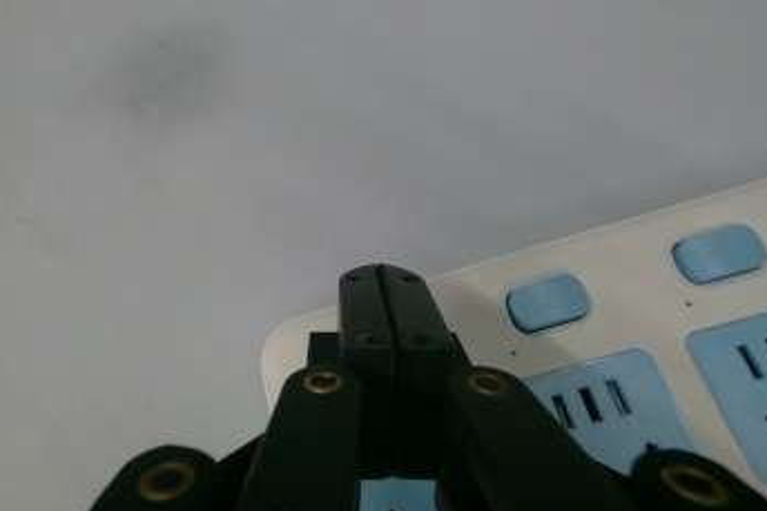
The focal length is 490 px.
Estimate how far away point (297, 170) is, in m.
0.177
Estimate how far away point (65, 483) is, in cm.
15.3
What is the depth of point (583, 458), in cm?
5.5
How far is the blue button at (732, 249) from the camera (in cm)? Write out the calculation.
True size ~ 2.0 cm
Opposite edges: (678, 266), (762, 241)
Size in pixels = sqrt((762 - 678)**2 + (266 - 241)**2) = 88 px
Depth = focal length * true size / size in pixels = 490 * 2.0 / 88 = 11.1 cm
